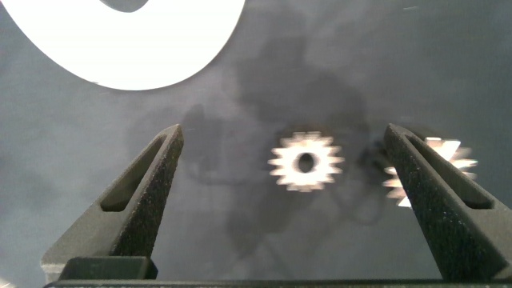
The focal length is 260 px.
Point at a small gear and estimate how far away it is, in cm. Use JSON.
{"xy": [308, 143], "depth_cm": 15.6}
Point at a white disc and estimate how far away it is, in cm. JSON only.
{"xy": [138, 50], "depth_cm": 15.7}
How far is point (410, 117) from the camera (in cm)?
17.3
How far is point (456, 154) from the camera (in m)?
0.182
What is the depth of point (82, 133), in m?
0.183
